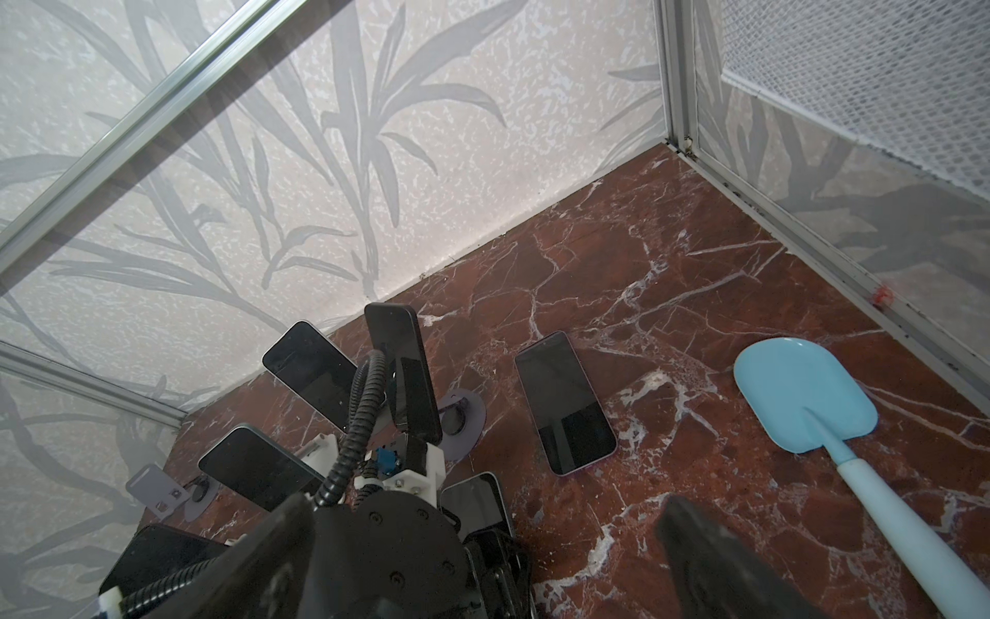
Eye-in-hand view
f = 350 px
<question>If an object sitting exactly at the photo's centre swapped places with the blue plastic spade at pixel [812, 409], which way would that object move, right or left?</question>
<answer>right</answer>
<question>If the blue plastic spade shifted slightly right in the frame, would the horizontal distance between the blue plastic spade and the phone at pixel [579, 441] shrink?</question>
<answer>no</answer>
